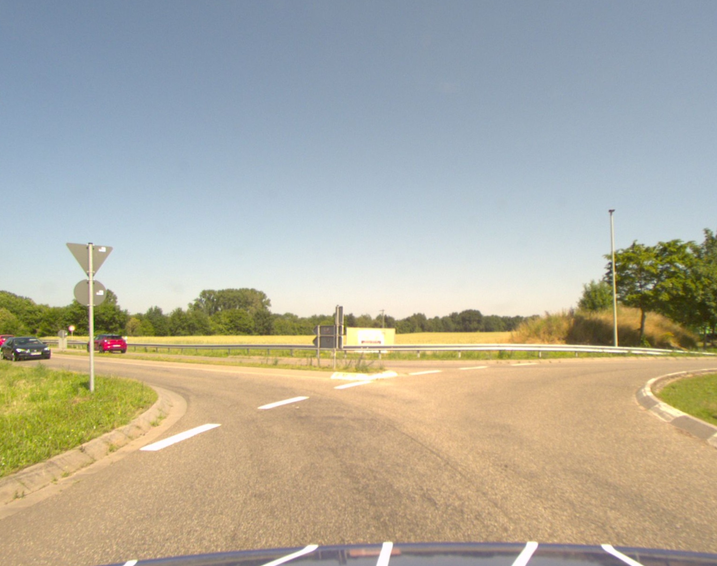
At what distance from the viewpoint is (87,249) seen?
9.83 m

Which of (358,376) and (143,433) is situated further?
(358,376)

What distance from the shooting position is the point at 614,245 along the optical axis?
2217 centimetres

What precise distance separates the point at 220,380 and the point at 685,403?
1342cm

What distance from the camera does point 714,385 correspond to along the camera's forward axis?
1061cm

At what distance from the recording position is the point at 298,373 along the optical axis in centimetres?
1485

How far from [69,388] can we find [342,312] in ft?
25.9

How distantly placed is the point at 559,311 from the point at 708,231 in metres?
10.6

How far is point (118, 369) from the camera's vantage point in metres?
20.0

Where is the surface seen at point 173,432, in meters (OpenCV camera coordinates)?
(-3.13, 2.58, 7.34)

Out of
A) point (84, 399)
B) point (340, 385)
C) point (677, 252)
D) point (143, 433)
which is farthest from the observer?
point (677, 252)

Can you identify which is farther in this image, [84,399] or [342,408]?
[84,399]

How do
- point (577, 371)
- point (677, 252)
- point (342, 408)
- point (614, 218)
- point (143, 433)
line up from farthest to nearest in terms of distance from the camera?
point (677, 252), point (614, 218), point (577, 371), point (342, 408), point (143, 433)

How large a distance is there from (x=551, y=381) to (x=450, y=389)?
384 cm

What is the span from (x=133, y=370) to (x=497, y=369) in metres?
16.0

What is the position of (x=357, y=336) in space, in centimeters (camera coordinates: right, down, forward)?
(10, 401, 3062)

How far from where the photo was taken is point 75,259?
9.67 metres

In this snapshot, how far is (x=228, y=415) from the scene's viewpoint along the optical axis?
864 centimetres

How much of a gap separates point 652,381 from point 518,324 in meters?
22.1

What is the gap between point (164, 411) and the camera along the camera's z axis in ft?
29.9

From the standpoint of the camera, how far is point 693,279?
25.7m

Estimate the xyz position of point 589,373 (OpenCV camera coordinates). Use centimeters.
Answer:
(848, 329, 1472)

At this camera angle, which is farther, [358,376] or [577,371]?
[577,371]
